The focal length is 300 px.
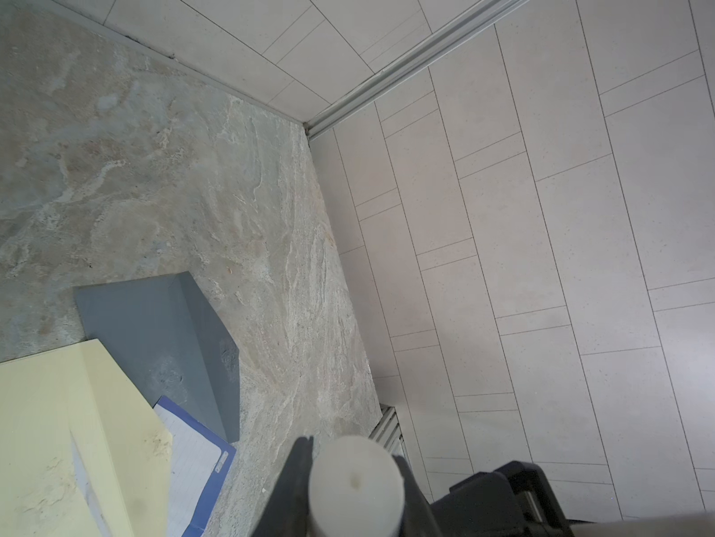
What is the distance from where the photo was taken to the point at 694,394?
0.554m

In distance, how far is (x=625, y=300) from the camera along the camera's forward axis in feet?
1.916

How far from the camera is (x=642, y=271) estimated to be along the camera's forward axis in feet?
1.874

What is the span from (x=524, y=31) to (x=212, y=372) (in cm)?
77.4

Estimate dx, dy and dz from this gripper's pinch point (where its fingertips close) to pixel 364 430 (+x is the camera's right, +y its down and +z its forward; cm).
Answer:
(2.1, 28.5, 56.7)

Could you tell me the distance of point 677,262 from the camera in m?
0.551

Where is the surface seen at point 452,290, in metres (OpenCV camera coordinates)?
(0.219, 0.052, 0.715)

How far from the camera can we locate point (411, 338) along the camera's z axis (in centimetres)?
76.9

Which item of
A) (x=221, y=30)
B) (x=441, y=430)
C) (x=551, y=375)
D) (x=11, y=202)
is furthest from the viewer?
(x=441, y=430)

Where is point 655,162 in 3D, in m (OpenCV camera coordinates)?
(0.502, -0.166, 0.552)

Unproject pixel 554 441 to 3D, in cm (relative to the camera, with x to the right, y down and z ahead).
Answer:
(42.2, 34.9, 65.1)

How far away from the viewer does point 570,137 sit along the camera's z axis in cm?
59.6

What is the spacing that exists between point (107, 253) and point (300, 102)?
0.546 metres

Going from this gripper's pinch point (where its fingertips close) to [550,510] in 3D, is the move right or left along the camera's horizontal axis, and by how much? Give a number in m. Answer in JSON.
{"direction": "right", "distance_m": 0.093}

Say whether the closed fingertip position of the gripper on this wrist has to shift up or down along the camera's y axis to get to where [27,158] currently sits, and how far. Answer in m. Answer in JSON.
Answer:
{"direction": "up", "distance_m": 0.158}

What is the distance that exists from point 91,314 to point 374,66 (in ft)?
2.217

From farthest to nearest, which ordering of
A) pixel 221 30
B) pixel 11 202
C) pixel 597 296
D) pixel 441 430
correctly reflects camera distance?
pixel 441 430 > pixel 597 296 > pixel 221 30 > pixel 11 202

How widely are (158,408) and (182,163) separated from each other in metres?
0.313

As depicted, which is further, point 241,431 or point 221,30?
point 221,30

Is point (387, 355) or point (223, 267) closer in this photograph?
point (223, 267)

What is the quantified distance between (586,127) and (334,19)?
1.584ft

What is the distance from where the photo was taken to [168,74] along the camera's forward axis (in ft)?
1.478

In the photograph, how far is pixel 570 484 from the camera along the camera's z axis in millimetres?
646

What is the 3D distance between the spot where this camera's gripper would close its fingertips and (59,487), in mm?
317

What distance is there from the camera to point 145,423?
0.279m

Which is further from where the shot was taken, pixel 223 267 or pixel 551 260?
pixel 551 260

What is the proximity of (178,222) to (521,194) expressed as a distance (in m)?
0.630
